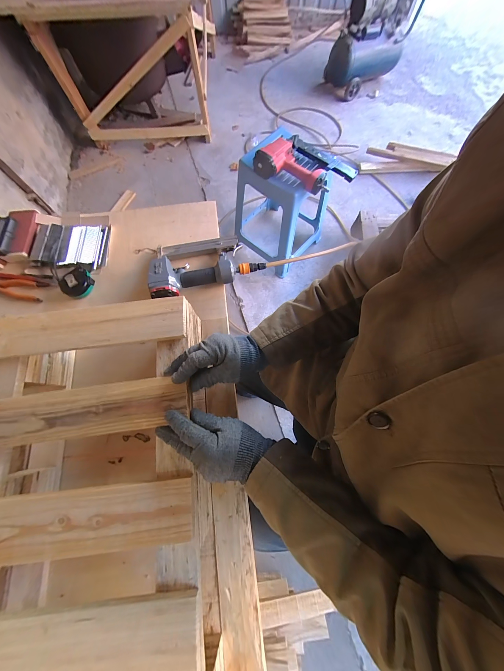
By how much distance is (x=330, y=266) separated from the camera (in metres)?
1.21

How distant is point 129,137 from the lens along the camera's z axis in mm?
1313

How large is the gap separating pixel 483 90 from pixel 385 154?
1.15 m

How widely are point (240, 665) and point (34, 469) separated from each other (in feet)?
1.56

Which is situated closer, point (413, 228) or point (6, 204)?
point (413, 228)

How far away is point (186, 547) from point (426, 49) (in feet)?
10.08

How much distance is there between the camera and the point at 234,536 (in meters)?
0.39

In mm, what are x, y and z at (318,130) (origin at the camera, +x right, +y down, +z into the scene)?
(419, -1296, 1413)

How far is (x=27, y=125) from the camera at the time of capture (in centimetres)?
112.6

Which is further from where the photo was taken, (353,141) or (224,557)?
(353,141)

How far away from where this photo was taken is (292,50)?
1.45 m

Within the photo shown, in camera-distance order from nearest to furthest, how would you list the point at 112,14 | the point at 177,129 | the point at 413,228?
the point at 413,228 → the point at 112,14 → the point at 177,129

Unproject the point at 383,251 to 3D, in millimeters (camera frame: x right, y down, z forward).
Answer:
(170, -109, 290)

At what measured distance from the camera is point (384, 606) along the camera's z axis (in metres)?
0.21

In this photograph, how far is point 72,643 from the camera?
265 millimetres

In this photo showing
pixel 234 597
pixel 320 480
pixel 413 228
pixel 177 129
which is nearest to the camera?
pixel 413 228

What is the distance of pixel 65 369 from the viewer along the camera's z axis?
0.48 m

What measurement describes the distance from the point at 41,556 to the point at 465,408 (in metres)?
0.50

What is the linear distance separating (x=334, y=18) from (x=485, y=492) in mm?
2627

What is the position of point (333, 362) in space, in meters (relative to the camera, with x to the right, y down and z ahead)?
(0.156, 0.052, 0.431)

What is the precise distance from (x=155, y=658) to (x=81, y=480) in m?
0.29

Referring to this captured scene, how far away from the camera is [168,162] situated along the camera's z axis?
1.37 m

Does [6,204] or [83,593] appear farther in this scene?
[6,204]
